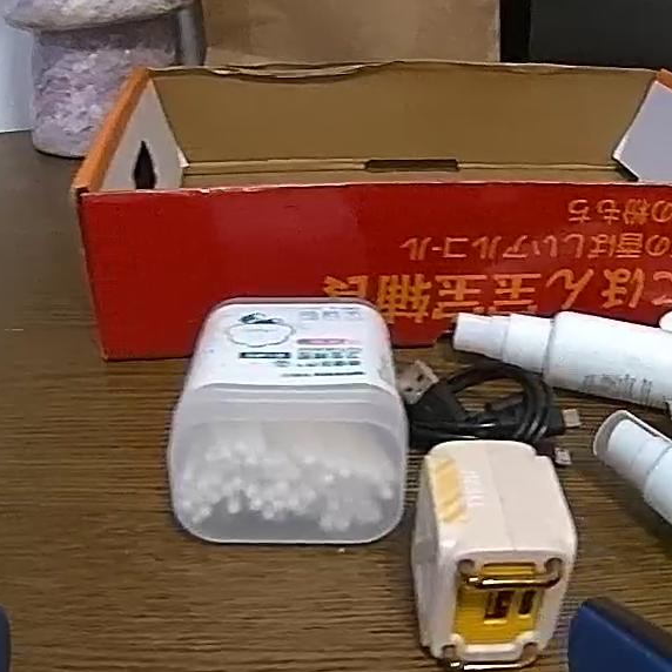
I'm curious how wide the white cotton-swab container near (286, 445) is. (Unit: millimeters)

Looks like 63 mm.

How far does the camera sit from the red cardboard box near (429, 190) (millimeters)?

It's 306 mm away.

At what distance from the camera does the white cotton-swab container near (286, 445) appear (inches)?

About 9.3 in.

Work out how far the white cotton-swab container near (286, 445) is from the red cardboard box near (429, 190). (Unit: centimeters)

Around 12.1 cm.

